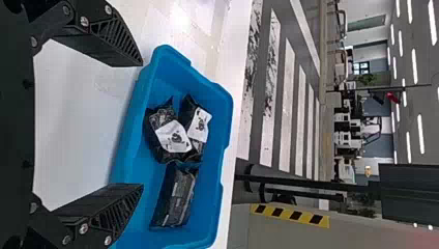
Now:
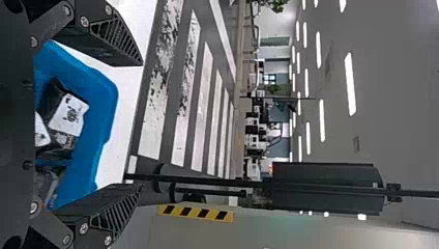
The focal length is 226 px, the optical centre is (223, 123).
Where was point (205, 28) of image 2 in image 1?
[284, 24]
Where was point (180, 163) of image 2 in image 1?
[268, 163]
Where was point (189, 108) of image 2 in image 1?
[275, 108]
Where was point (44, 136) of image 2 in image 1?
[188, 144]
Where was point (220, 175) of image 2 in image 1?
[308, 176]
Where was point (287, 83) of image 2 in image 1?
[385, 70]
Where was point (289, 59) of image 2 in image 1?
[386, 41]
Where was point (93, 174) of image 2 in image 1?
[219, 176]
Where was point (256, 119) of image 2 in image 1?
[346, 115]
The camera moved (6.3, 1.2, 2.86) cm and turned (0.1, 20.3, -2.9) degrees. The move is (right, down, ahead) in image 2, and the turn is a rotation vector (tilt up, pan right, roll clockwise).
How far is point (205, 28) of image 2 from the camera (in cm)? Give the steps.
In image 1: (284, 24)
Lens distortion: small
With the camera's turn undone = (284, 24) rotated by (-0.1, -20.3, 2.9) degrees = (207, 29)
Parallax in x = 207 - 205 = 2 px, too small to triangulate
Estimated depth: about 398.8 cm
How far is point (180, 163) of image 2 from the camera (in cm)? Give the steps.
In image 1: (268, 163)
Lens distortion: small
With the camera's turn undone = (268, 163) rotated by (-0.1, -20.3, 2.9) degrees = (185, 163)
Parallax in x = 185 - 180 = 5 px, too small to triangulate
Estimated depth: about 299.7 cm
